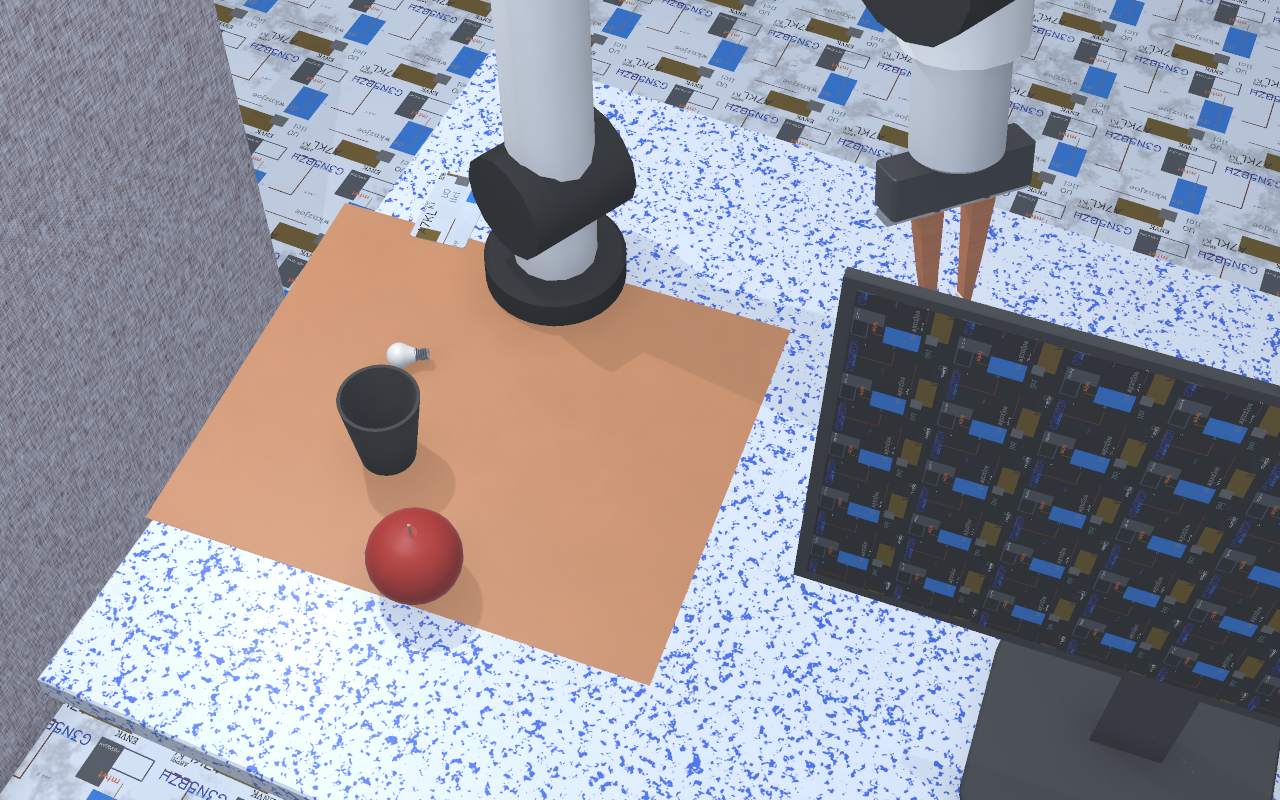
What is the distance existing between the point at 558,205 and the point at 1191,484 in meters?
0.61

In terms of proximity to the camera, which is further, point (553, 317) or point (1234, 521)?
point (553, 317)

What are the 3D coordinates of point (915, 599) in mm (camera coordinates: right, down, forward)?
(194, 140, 1193)

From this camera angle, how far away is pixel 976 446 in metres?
1.04

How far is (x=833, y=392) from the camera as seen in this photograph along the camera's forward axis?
3.427 feet

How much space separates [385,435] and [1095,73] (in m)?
1.81

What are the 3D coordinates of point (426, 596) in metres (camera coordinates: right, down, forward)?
(-0.165, 0.152, 1.317)

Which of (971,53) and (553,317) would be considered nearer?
(971,53)

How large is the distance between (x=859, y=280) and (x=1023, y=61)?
1984 mm

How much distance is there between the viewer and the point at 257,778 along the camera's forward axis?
4.170ft

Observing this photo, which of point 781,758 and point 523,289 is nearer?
point 781,758

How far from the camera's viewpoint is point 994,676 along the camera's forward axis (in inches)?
51.61

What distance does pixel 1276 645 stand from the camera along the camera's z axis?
1087 millimetres

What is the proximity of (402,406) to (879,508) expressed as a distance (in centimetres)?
47.0

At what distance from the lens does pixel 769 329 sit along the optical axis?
152.4 centimetres

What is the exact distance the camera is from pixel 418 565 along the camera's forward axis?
130.1 cm

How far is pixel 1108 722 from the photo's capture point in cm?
125.1
